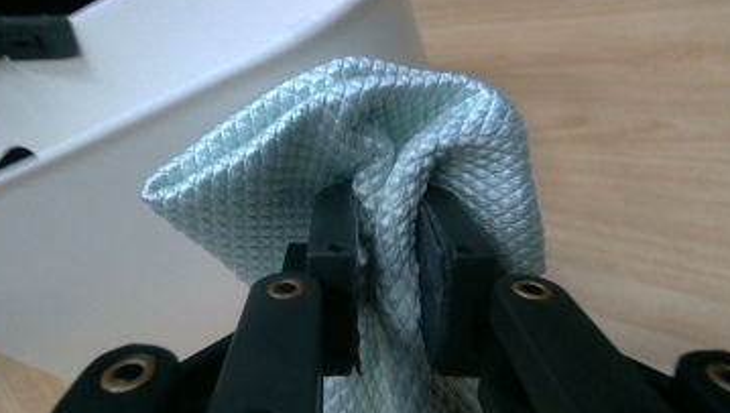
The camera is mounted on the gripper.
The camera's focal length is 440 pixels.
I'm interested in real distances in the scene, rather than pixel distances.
| distance the spot at [657, 139] to the spot at [373, 171] | 19.4 cm |
| more distant: the spot at [657, 139] or the spot at [255, 306] | the spot at [657, 139] |
| farther object (the spot at [373, 171] | the spot at [125, 66]) | the spot at [125, 66] |
| the spot at [314, 53] depth | 10.8 cm |
| the spot at [173, 64] range from camera | 28.7 cm |
